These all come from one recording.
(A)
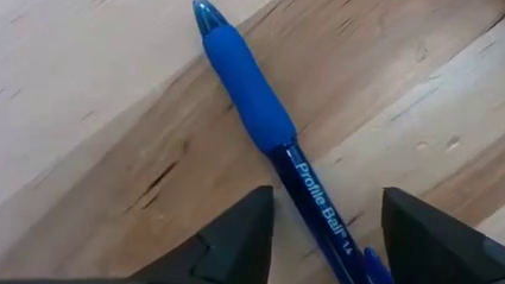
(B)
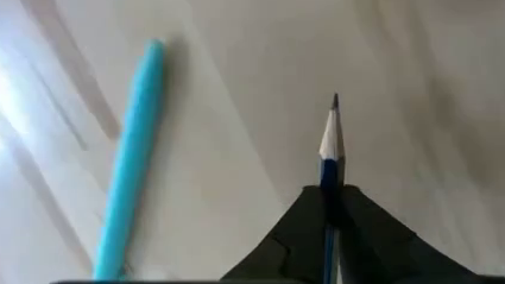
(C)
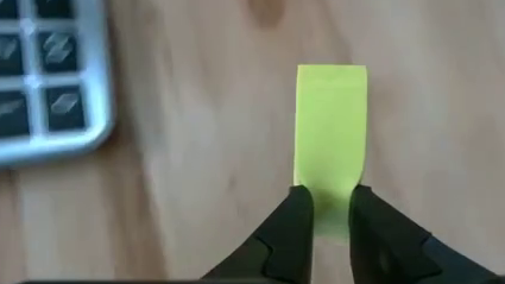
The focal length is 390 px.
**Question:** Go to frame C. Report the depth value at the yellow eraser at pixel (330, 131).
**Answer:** 101 mm

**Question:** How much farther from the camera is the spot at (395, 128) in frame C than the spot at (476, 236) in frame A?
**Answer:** 99 mm

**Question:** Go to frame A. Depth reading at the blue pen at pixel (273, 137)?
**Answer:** 99 mm

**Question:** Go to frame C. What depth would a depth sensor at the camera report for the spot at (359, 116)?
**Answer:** 100 mm

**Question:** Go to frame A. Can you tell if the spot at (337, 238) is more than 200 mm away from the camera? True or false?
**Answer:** false

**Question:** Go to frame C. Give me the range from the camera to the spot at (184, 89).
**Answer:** 163 mm

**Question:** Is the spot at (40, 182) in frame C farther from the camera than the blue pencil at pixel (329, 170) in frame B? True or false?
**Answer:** true

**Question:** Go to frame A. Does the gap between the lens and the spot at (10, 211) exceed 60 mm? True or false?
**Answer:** true

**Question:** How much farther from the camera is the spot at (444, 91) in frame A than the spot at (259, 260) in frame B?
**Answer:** 38 mm

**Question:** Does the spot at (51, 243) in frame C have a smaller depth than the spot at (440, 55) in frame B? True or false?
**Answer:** false

